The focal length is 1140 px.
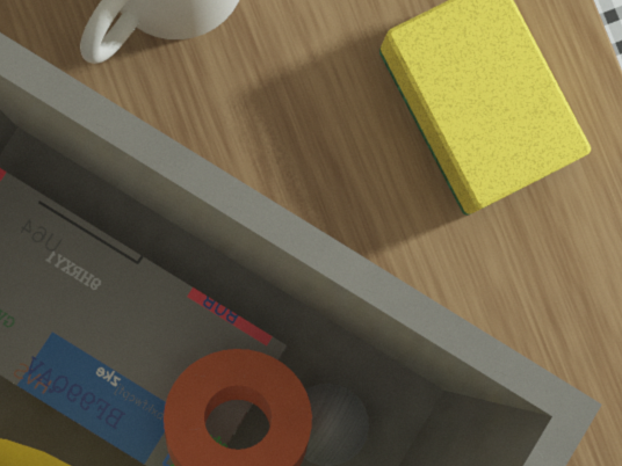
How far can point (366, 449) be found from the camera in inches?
24.26

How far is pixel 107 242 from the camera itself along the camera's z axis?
58.0cm

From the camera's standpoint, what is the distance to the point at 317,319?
62.1cm

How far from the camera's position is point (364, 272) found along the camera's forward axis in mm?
407

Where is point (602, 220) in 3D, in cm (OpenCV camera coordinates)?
(16.2, -0.7, 63.9)

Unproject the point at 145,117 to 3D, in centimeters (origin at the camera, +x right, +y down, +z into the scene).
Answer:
(-9.1, -6.4, 62.9)

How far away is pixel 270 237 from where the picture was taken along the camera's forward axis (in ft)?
1.333

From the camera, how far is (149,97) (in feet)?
2.068

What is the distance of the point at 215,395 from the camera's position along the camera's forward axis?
541mm

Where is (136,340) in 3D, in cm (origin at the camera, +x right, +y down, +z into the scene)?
(-8.8, 5.4, 57.1)

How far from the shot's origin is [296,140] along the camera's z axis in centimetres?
63.3

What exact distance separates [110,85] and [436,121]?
0.592 feet

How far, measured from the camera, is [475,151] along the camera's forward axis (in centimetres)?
60.0
